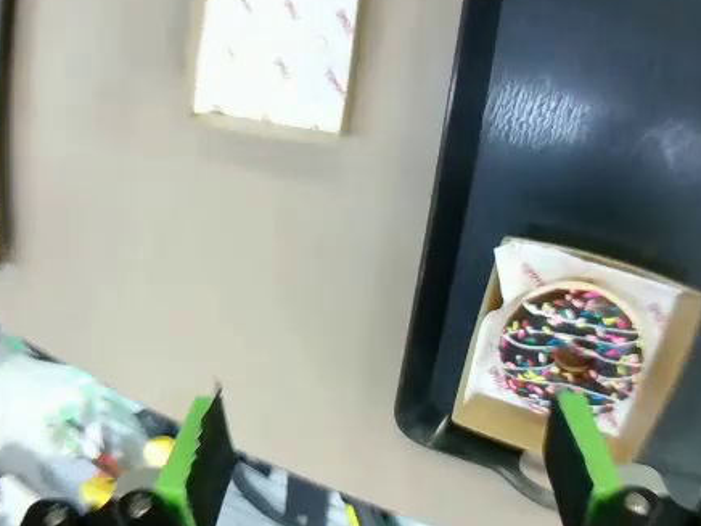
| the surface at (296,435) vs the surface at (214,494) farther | the surface at (296,435) |
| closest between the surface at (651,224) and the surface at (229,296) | the surface at (651,224) |
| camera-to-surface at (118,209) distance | 521 millimetres |
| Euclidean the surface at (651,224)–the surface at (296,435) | 349 millimetres |
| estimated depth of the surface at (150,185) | 496 millimetres |
